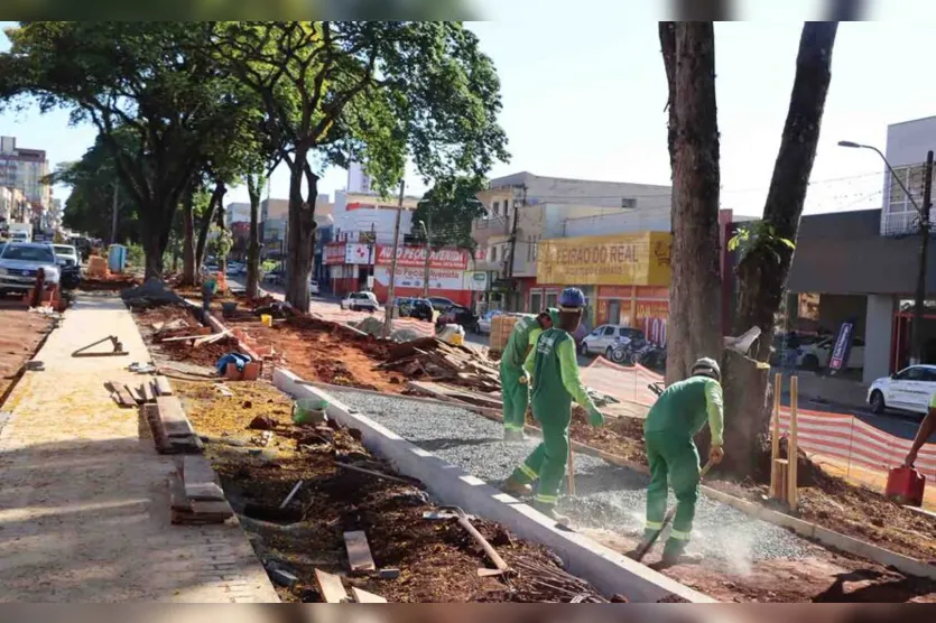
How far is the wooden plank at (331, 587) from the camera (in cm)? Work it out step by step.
Edges: (319, 569), (330, 603)
True size: about 19.9 cm
Size in pixels = sqrt((330 - 319)^2 + (603 - 569)^2) = 36 px
Focal length: about 950 px
Depth = focal length * true size / size in pixels = 950 * 19.9 / 36 = 525.1 cm
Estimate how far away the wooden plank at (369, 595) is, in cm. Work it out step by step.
Edges: (351, 590), (387, 602)
True size: about 20.8 cm
Size in pixels = sqrt((387 - 351)^2 + (602 - 590)^2) = 38 px
Depth = focal length * true size / size in pixels = 950 * 20.8 / 38 = 520.0 cm
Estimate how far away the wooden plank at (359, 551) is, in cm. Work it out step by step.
Edges: (354, 530), (363, 571)
True size: about 27.9 cm
Size in pixels = sqrt((363 - 354)^2 + (571 - 530)^2) = 42 px
Depth = focal length * true size / size in pixels = 950 * 27.9 / 42 = 631.1 cm
